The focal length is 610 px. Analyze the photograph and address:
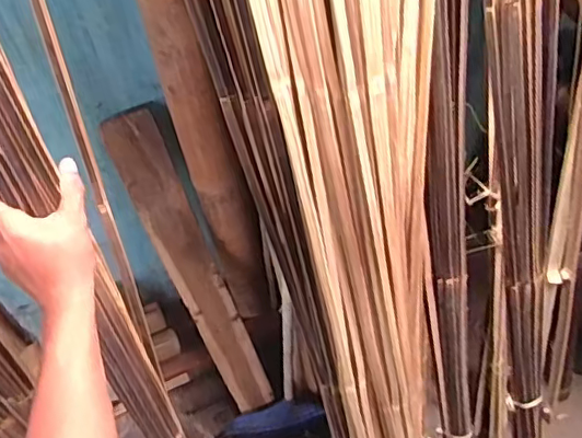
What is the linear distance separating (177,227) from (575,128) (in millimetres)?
731

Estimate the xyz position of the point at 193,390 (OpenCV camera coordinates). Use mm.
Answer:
(-260, 455, 1630)

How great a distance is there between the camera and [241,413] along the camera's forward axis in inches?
62.06

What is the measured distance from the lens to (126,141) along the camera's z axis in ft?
3.458

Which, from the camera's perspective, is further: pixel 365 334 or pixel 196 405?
pixel 196 405

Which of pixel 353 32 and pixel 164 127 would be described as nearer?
pixel 353 32

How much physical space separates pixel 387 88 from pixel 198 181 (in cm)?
59.6

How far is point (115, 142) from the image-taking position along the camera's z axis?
1051mm

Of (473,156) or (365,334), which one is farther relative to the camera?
(473,156)

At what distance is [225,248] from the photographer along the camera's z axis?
1334 millimetres

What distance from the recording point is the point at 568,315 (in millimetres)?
1323

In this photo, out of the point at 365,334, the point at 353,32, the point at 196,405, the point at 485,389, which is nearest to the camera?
the point at 353,32

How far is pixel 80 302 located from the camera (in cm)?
56.2

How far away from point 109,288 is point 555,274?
90.2 cm

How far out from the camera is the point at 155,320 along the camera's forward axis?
1.576 meters

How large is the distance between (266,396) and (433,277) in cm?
80.1

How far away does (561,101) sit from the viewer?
3.426 ft

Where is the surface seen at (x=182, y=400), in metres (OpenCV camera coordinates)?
(-0.279, 0.465, 1.576)

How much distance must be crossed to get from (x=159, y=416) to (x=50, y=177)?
42.1cm

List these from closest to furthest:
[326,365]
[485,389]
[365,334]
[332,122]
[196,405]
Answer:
[332,122], [365,334], [326,365], [485,389], [196,405]

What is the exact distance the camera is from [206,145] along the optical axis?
39.93 inches

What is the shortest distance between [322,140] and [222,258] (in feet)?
2.601

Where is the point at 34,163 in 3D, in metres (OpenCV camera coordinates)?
(-0.233, -0.050, 0.557)
